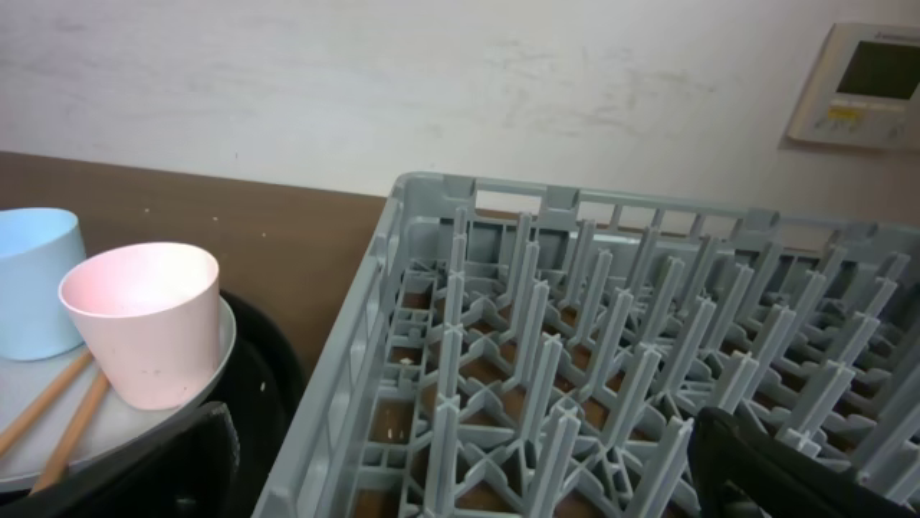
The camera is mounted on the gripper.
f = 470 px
- To be placed on the light blue cup at (43, 251), does the grey rack at (509, 416) have to go down or up in the frame?
- up
- In the picture, does the grey rack at (509, 416) sit to the left or to the right of the jaws of the gripper?
- right
- Which way must the grey rack at (509, 416) move to reach the pink cup at (138, 294), left or right?
- left
- right or left: where does the light blue cup at (43, 251) have to go to get to the grey rack at (509, 416)?
- right
